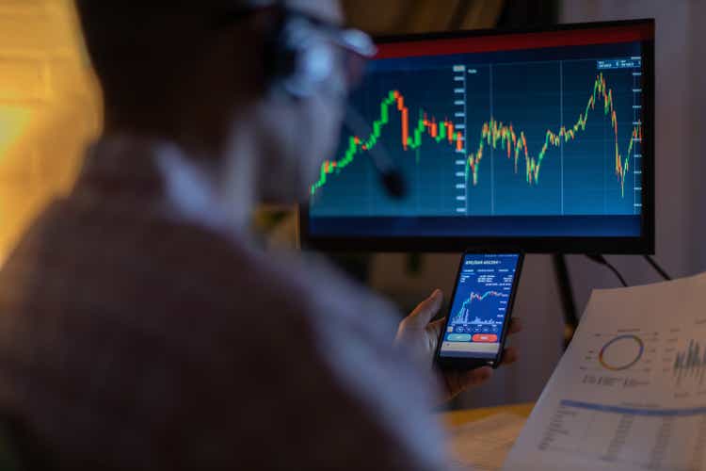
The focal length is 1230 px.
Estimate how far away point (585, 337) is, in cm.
145.6
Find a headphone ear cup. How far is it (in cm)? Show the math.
Pixel: (296, 59)
Endpoints: (290, 17), (300, 97)
Apparent size = √((300 − 290)² + (97 − 17)²) = 81 px
Physical size ≈ 6.9 cm
Depth = focal length × physical size ÷ apparent size = 1230 × 6.9 ÷ 81 = 104.8 cm
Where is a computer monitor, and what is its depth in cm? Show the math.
Pixel: (498, 144)
Endpoints: (312, 184), (653, 113)
Apparent size = √((653 − 312)² + (184 − 113)²) = 348 px
Physical size ≈ 45.1 cm
Depth = focal length × physical size ÷ apparent size = 1230 × 45.1 ÷ 348 = 159.4 cm
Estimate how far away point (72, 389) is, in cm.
93.9
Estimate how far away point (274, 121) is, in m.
1.06
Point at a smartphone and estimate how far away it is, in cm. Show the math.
Pixel: (479, 311)
Endpoints: (459, 369), (499, 253)
Apparent size = √((499 − 459)² + (369 − 253)²) = 123 px
Physical size ≈ 15.1 cm
Depth = focal length × physical size ÷ apparent size = 1230 × 15.1 ÷ 123 = 151.0 cm
